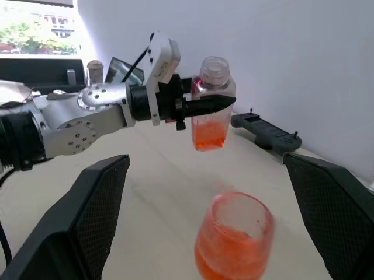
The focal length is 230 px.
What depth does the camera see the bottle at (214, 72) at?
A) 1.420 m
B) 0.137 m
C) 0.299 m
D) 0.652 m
C
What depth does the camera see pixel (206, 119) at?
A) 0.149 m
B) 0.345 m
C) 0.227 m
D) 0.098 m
B
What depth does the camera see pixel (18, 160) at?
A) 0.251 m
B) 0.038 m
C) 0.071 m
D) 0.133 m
A
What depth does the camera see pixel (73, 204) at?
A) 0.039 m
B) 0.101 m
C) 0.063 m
C
